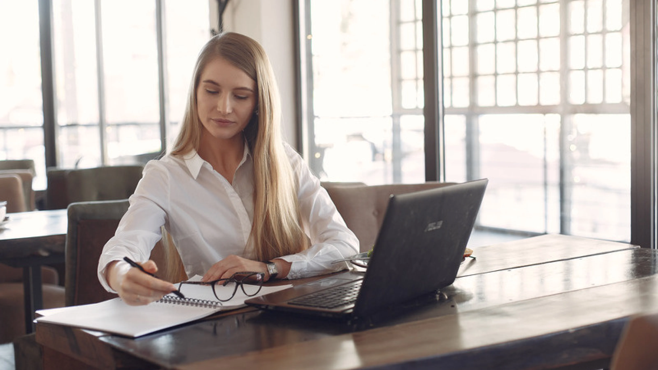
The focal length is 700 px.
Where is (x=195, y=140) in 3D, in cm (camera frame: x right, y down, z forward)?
(-36, -12, 190)

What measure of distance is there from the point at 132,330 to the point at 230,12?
4240mm

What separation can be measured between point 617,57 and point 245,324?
7.58 ft

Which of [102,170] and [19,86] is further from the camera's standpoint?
[19,86]

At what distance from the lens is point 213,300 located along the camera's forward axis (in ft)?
4.47

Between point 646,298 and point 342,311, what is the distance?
0.61m

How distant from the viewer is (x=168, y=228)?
1.85 meters

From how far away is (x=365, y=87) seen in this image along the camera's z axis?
4.40 meters

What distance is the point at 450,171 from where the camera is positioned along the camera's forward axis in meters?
3.82

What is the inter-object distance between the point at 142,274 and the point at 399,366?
20.8 inches

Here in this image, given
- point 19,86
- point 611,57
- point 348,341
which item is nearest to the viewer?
point 348,341

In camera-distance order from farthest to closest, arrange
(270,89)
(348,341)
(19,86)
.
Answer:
1. (19,86)
2. (270,89)
3. (348,341)

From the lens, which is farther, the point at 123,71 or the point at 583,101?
the point at 123,71

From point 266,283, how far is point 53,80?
450 centimetres

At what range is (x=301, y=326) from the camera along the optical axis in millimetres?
1200

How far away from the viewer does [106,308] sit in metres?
1.34

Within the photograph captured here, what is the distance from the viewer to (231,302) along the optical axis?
136 centimetres

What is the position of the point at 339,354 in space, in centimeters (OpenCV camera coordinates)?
(2, 25, 103)

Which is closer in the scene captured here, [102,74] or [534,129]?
[534,129]

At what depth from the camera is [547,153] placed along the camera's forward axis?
3270 mm

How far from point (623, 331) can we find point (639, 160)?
90.0 inches

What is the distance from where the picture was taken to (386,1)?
4188 millimetres

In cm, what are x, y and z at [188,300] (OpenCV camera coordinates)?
(-27, 22, 137)
